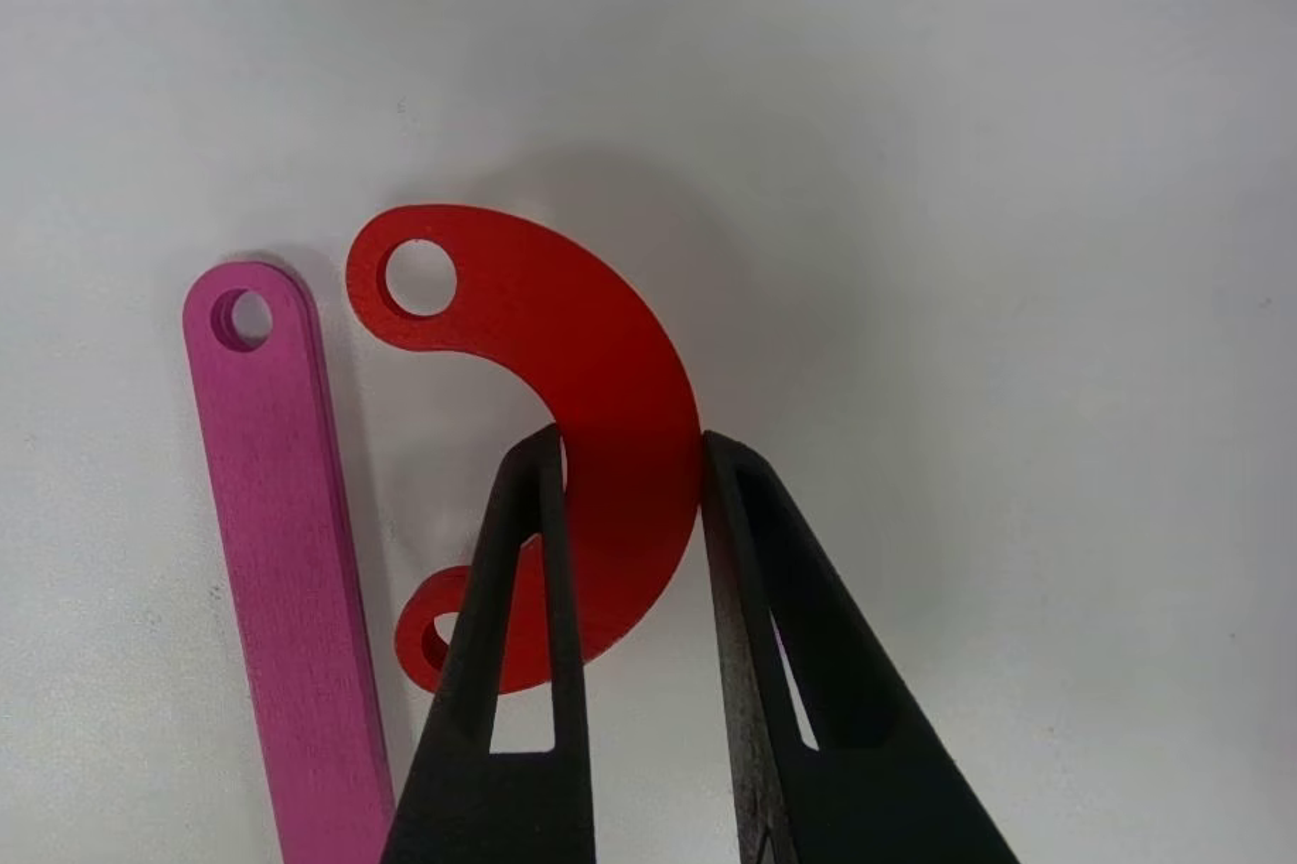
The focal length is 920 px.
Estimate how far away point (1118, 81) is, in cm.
13.0
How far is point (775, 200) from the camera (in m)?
0.134
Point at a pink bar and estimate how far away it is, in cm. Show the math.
Location: (280, 564)
Opposite edges: (239, 633), (362, 612)
Size in pixels = √((362 - 239)² + (633 - 612)²) = 125 px
True size ≈ 2.0 cm
Distance from the camera = focal length × true size / size in pixels = 920 × 2.0 / 125 = 14.7 cm
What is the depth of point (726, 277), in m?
0.137
